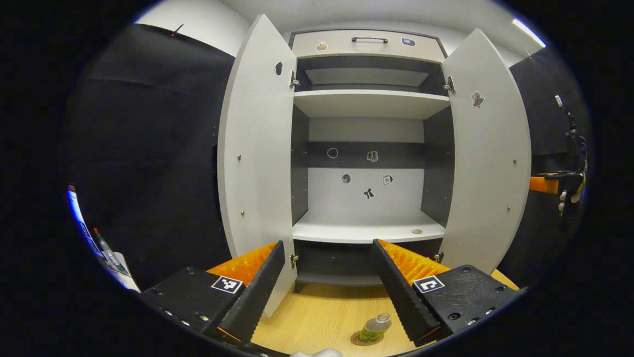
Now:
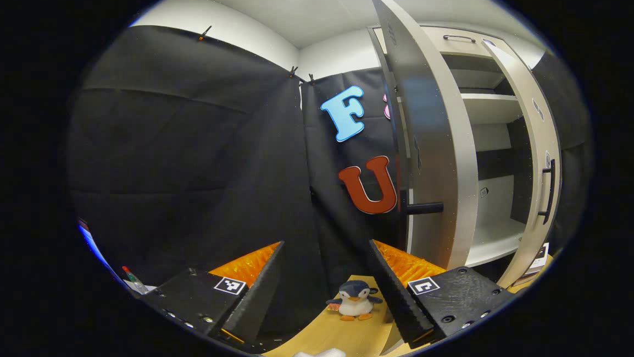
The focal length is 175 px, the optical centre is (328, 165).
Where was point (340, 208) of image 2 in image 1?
hidden
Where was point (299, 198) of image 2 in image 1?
hidden
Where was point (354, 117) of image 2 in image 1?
hidden
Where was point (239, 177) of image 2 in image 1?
[184, 151]
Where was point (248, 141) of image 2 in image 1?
[194, 121]
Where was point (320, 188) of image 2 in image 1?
hidden
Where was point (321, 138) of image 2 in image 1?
hidden
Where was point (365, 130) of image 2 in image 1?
hidden
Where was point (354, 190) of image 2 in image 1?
hidden
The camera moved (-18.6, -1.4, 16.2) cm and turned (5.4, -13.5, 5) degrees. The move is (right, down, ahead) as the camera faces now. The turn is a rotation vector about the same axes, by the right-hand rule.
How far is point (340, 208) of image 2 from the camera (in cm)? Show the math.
In image 1: hidden, so can't triangulate
Depth: about 103.7 cm
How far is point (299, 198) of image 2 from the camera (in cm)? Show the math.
In image 1: hidden, so can't triangulate
Depth: about 96.2 cm
